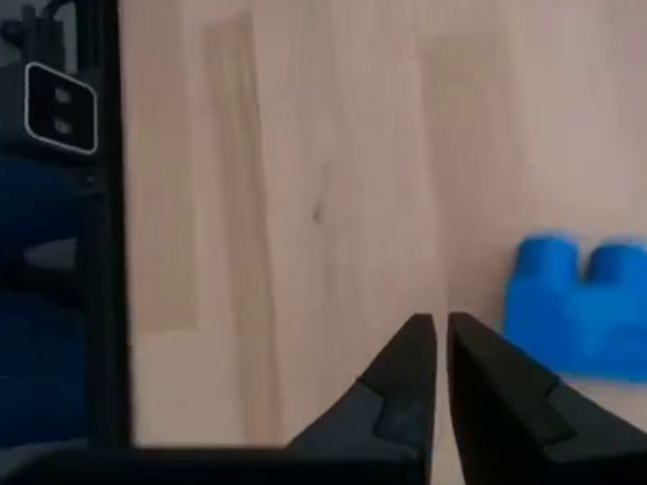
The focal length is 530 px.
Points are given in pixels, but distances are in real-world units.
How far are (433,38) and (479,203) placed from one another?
0.302 feet

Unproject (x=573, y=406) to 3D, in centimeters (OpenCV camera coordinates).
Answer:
(3.1, 2.1, 6.3)

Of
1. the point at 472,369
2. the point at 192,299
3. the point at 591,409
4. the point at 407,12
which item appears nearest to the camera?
the point at 591,409

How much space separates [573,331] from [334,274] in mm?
125

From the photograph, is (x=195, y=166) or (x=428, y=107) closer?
(x=428, y=107)

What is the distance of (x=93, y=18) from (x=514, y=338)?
12.48 inches

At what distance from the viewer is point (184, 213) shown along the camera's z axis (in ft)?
1.053

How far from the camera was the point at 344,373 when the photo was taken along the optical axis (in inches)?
10.82

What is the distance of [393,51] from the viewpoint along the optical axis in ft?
0.925

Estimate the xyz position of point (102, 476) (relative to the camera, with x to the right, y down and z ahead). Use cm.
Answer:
(-1.5, 1.6, 3.8)

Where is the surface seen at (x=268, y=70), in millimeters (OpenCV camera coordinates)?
(-30, -98, 309)

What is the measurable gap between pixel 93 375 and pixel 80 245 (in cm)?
7.8

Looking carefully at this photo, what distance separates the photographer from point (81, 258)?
33.9 cm

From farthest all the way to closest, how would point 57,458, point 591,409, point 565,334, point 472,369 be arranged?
point 565,334
point 472,369
point 591,409
point 57,458

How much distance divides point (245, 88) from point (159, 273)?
0.118m

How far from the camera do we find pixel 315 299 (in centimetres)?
28.5

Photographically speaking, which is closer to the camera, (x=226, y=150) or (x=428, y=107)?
(x=428, y=107)

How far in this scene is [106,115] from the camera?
13.24 inches

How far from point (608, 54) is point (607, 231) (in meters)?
0.087

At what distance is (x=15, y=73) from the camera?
0.298m

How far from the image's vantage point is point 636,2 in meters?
0.237

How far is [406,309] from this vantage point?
265mm

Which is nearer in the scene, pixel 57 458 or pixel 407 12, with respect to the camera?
pixel 57 458
